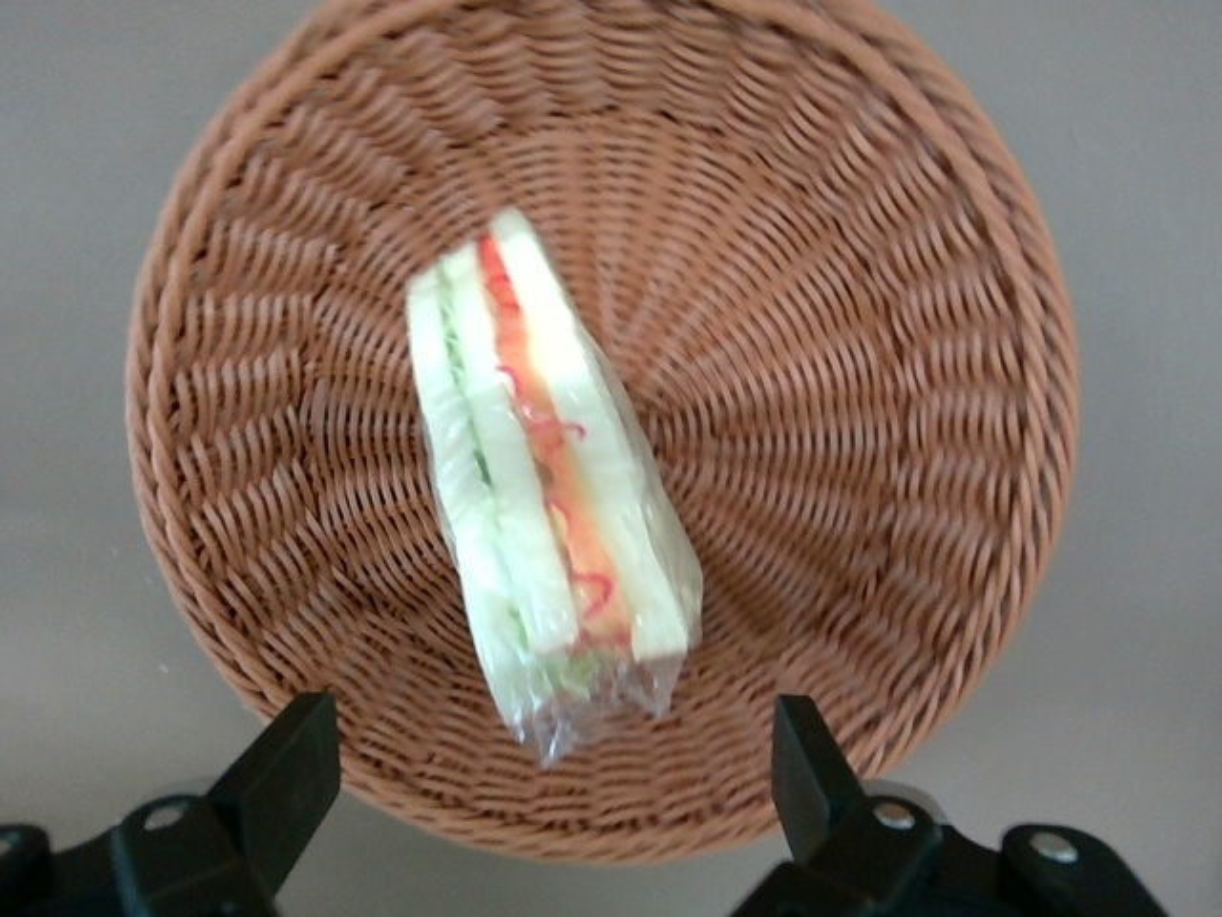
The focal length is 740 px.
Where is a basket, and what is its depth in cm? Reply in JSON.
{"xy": [900, 383], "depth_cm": 26.1}
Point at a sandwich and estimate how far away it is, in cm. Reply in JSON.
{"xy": [550, 499], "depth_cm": 17.2}
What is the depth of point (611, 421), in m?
0.182
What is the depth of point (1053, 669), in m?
0.302
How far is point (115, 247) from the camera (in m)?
0.265
